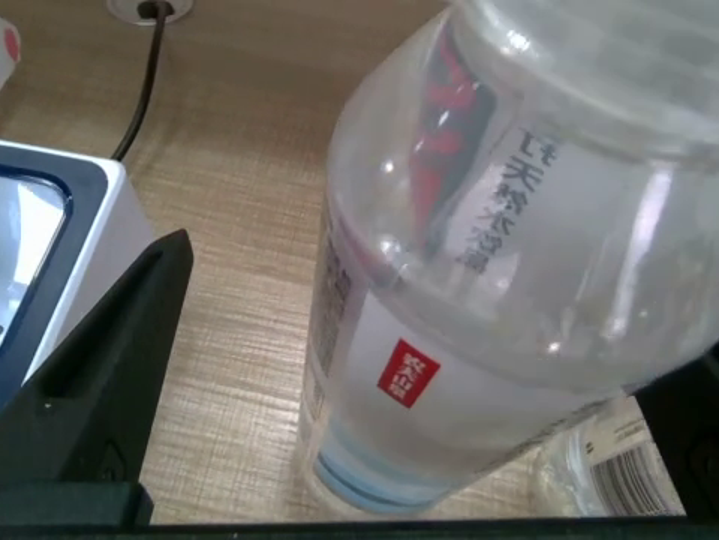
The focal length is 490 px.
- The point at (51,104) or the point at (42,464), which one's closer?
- The point at (42,464), I think.
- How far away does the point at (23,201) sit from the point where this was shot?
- The camera is 15.7 cm from the point at (23,201).
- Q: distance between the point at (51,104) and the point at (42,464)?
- 27.5 cm
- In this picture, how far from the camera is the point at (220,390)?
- The point at (220,390) sits about 20.1 cm away.
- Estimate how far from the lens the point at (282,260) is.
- Approximately 24.0 cm.
